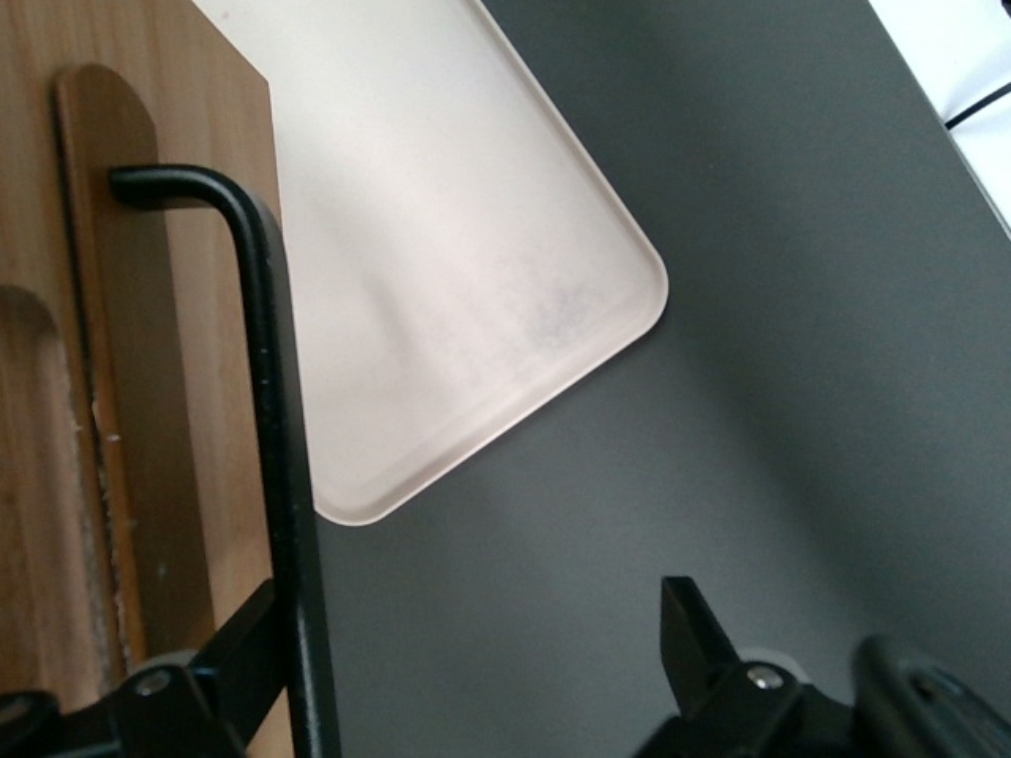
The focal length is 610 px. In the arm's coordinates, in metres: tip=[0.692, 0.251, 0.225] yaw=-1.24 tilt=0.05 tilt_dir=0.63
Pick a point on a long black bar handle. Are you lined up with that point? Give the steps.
Long black bar handle: at (155, 188)
Where the gripper would land: (506, 434)
Gap right in the picture ~ -0.068 m
Gap up in the picture ~ 0.098 m
Picture right, in the arm's axes = (cos(yaw), sin(yaw)) = (cos(-1.24), sin(-1.24)) = (0.325, -0.946)
Picture up, in the arm's axes = (-sin(yaw), cos(yaw)) = (0.946, 0.325)
Move = gap right * picture right + gap up * picture up = -0.068 * (0.325, -0.946) + 0.098 * (0.946, 0.325) = (0.071, 0.096) m
Target = tip + move = (0.692, 0.251) + (0.071, 0.096) = (0.763, 0.347) m
Length of the move = sqrt(0.071**2 + 0.096**2) = 0.119 m
Lined up (within 0.02 m)? 0.119 >= 0.02, so no
